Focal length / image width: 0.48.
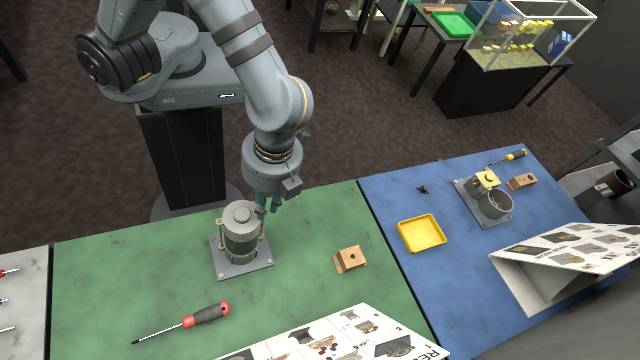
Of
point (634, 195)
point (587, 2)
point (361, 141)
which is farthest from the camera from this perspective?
point (587, 2)

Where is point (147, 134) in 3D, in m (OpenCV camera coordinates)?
(-0.571, -0.151, 1.052)

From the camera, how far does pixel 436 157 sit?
2419 mm

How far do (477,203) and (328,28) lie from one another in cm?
216.5

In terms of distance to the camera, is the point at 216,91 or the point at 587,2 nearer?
the point at 216,91

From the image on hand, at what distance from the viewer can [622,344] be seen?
453 millimetres

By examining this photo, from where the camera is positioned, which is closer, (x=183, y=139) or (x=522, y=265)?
(x=522, y=265)

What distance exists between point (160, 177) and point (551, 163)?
9.682 feet

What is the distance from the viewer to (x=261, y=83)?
390 millimetres

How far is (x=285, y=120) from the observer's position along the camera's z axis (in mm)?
403

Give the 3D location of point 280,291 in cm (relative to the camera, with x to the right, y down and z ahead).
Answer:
(-9.9, 27.9, 79.4)

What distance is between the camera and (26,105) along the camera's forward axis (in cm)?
190.9

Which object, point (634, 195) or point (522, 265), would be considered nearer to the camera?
point (522, 265)

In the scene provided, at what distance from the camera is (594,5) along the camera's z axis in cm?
353.9

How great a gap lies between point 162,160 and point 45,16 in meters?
2.201

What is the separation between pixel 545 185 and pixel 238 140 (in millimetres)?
1685

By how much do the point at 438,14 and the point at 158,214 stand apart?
2456 millimetres

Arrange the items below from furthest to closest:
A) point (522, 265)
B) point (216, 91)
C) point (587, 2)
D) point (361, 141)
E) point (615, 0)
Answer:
1. point (587, 2)
2. point (615, 0)
3. point (361, 141)
4. point (522, 265)
5. point (216, 91)

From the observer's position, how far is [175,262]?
77.9 centimetres

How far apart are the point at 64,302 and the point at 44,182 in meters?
1.362

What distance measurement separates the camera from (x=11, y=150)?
5.687 ft

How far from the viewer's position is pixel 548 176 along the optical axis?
126.0 cm

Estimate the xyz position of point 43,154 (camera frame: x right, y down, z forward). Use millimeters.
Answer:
(-1532, -141, 1760)
